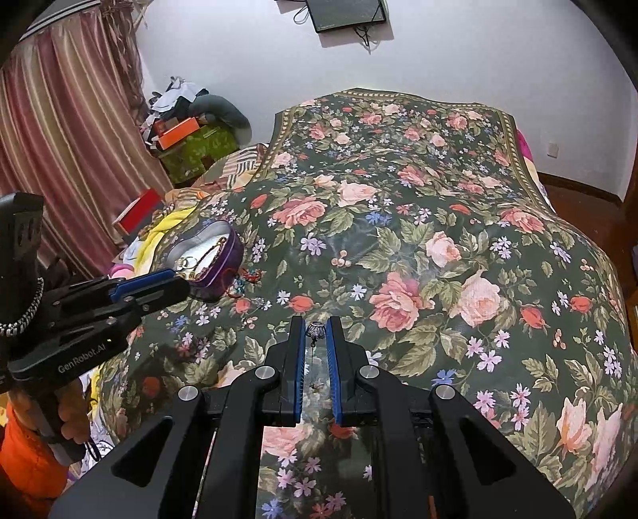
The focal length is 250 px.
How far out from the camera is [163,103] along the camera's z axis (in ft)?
3.860

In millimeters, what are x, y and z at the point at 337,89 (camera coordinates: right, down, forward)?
(160, -1052, 1209)

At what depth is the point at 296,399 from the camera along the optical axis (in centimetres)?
7.1

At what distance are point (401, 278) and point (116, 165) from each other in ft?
6.461

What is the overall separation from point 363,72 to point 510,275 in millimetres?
1453

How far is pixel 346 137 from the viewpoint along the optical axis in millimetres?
603

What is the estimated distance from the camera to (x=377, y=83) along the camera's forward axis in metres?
1.102

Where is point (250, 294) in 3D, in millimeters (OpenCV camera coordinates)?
(-65, 32, 256)

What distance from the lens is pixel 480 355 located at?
0.117m

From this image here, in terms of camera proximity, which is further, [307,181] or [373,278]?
[307,181]

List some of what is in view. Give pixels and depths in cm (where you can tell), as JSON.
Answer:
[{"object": "striped curtain", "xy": [60, 139]}, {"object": "floral cloth", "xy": [438, 248], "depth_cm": 20.4}, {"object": "small dark silver earring", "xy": [316, 330]}]

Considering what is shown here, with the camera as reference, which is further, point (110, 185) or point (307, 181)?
point (110, 185)

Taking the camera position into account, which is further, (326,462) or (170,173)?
(170,173)

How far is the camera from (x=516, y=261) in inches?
5.85

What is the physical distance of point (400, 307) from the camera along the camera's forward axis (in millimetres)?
196

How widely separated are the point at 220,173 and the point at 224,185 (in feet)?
0.428

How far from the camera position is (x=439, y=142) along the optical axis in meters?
0.498

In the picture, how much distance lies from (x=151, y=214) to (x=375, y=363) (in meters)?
1.286
